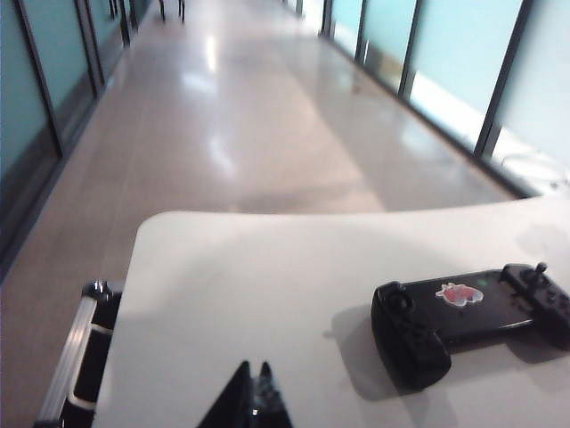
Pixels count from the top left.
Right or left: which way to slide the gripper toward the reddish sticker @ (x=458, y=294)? Right
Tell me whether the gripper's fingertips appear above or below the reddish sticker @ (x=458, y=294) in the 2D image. Below
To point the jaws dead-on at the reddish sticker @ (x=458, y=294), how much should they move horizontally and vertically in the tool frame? Right 18.9 centimetres, then down 21.4 centimetres
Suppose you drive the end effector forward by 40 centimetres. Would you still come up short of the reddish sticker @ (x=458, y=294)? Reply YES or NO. NO
